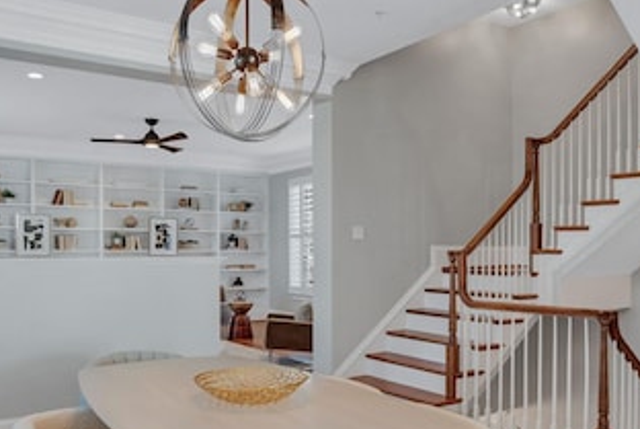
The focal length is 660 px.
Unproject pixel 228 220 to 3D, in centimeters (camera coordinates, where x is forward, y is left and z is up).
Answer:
(1068, 147, -11)

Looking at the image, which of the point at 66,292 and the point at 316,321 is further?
the point at 316,321

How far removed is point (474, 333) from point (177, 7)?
320cm

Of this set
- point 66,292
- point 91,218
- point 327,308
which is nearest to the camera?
point 66,292

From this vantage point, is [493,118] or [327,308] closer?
[327,308]

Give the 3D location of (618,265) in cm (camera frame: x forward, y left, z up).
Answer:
(570, -255, -44)

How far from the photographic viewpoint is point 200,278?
16.4ft

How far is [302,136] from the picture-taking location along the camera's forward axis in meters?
8.72

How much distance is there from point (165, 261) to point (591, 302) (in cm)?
362

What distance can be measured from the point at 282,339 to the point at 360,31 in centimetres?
382

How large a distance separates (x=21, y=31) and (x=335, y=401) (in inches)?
122

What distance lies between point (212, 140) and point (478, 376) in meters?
5.30

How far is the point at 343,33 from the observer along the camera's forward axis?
15.5ft

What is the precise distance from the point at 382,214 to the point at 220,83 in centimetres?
344

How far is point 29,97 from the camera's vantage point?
258 inches

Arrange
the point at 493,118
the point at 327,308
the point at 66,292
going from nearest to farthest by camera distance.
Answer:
the point at 66,292 < the point at 327,308 < the point at 493,118

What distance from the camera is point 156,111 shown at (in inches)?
286

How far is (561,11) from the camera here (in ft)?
21.4

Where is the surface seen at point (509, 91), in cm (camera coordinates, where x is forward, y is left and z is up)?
(690, -194, 125)

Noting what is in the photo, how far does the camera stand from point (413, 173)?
6.01 meters

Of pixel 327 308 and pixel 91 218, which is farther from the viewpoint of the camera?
pixel 91 218

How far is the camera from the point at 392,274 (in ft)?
19.1

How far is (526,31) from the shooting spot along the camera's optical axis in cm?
681
